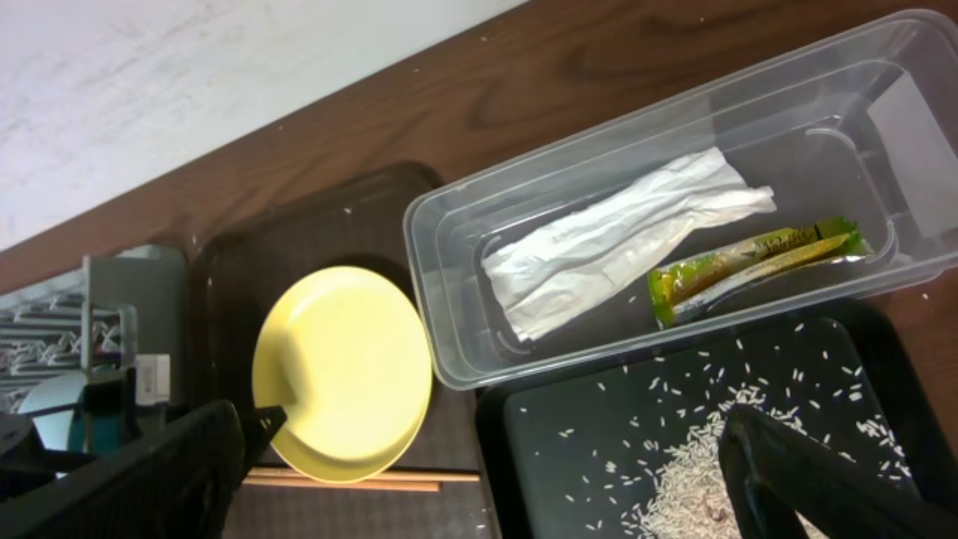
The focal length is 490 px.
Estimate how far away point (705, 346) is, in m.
0.346
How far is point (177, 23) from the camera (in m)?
0.384
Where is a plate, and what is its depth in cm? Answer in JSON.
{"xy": [340, 360], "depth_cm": 44.6}
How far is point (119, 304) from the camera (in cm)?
46.1
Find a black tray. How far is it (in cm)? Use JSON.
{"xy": [541, 461], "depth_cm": 37.3}
